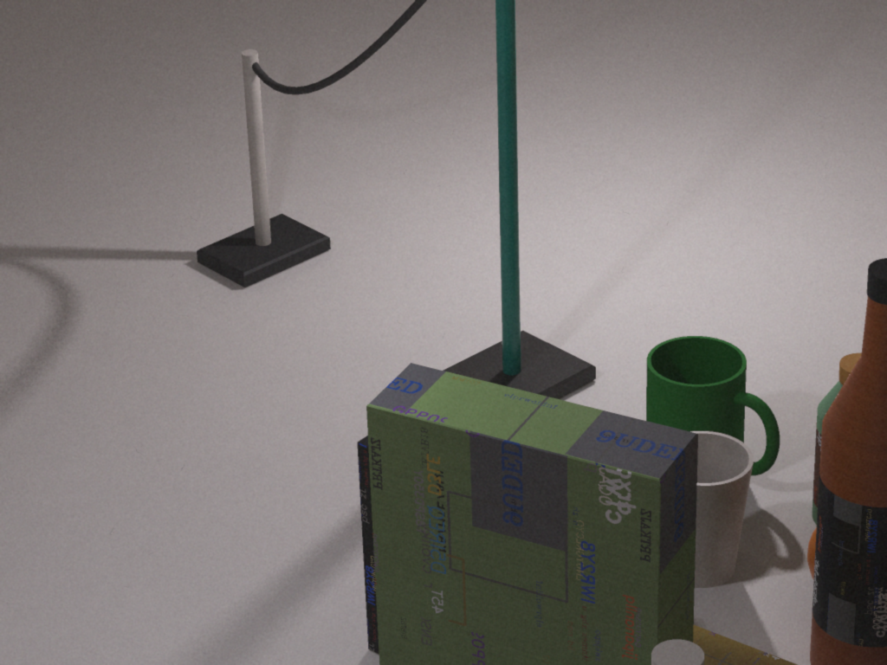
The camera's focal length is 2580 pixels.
Report the depth value at the spot at <870, 642>. Use feet. Answer: 5.5ft
What depth does the camera see the spot at <852, 349> at? Use feet. Answer: 6.9ft
Depth of the spot at <810, 387> from the viewer? Use feet. Answer: 6.7ft
Depth estimate for the spot at <881, 375>, please. Use feet. Answer: 5.3ft
